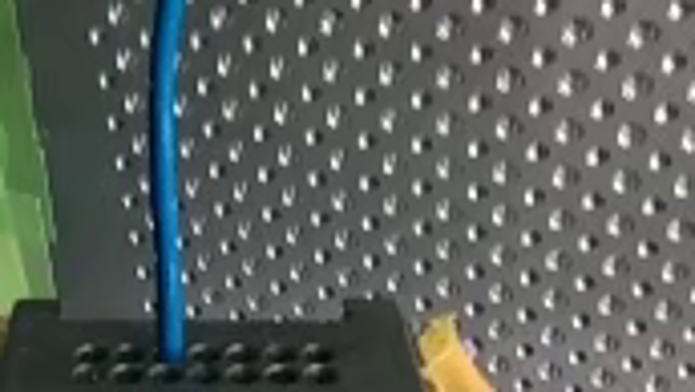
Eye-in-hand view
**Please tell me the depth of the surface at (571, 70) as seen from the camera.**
about 421 mm

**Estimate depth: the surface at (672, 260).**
about 463 mm

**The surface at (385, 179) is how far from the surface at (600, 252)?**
about 83 mm

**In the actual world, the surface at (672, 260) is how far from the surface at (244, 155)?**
about 161 mm

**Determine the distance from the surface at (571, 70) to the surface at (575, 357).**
about 137 mm

